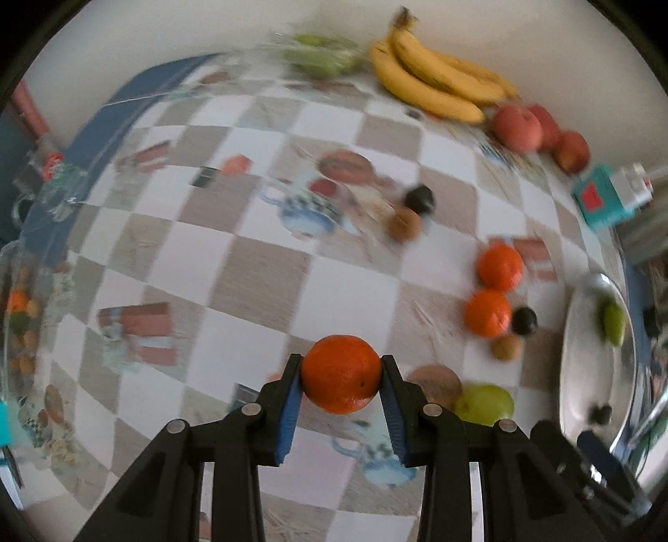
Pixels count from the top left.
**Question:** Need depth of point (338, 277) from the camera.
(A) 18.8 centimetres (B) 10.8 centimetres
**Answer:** (A)

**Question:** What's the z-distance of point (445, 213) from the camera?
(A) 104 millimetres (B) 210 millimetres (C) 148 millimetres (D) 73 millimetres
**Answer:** (B)

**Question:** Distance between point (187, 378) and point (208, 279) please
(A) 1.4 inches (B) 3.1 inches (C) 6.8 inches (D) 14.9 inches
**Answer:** (B)

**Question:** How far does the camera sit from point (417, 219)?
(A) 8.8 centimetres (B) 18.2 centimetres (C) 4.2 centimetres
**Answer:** (B)

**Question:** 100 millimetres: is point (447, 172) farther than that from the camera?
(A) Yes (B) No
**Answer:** (A)

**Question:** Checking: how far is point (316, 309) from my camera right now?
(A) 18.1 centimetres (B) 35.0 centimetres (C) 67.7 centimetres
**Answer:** (A)

